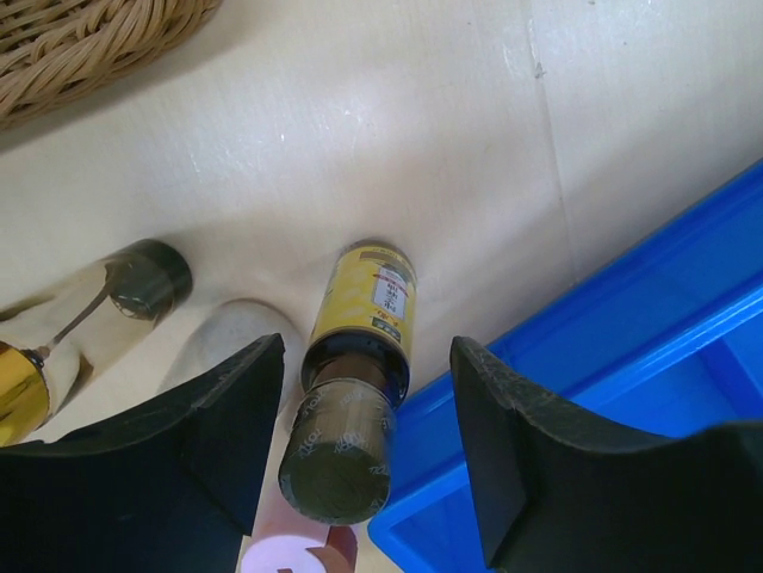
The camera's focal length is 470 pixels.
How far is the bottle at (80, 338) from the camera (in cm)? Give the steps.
Physical size ≈ 3.9 cm
Edge pixels: (40, 292), (106, 368)
Size in pixels = sqrt((106 - 40)^2 + (368 - 292)^2) = 101 px
Distance = focal length * physical size / size in pixels = 470 * 3.9 / 101 = 18.1 cm
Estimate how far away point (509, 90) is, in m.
0.21
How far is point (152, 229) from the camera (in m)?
0.25
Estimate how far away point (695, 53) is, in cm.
20.5
